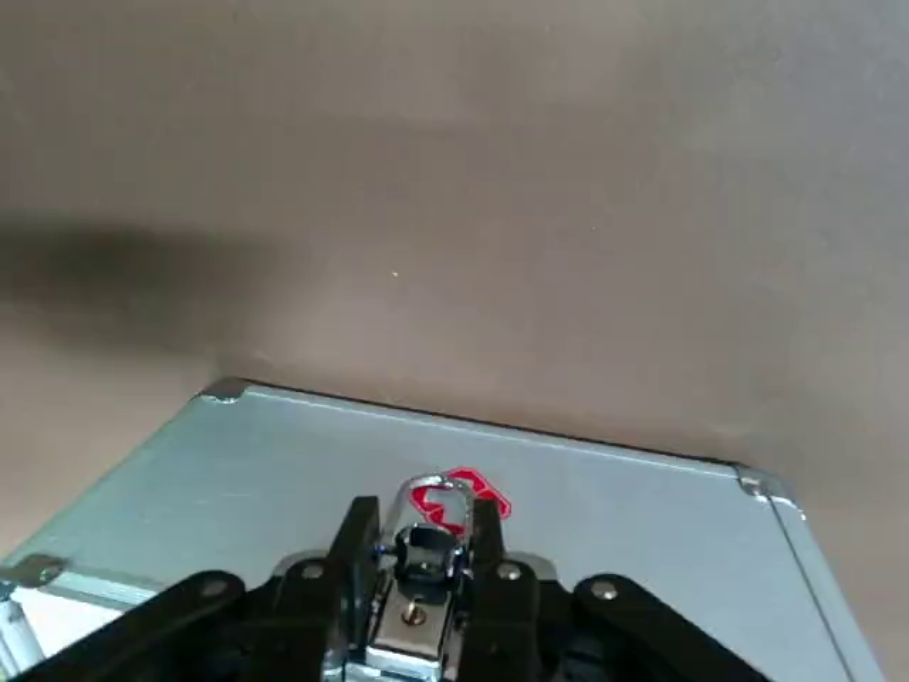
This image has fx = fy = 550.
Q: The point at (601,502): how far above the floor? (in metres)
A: 0.041 meters.
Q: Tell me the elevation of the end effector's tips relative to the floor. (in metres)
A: 0.086 meters.
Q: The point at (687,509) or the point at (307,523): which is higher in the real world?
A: The point at (307,523).
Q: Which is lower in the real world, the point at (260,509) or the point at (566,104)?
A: The point at (566,104).
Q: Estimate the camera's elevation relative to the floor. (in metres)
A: 0.199 meters.
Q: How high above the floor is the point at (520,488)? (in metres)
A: 0.041 meters.
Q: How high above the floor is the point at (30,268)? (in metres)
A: 0.000 meters.
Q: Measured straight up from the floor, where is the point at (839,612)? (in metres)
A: 0.070 meters.
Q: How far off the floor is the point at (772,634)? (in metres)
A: 0.083 meters.
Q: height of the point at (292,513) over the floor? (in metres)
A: 0.075 meters.
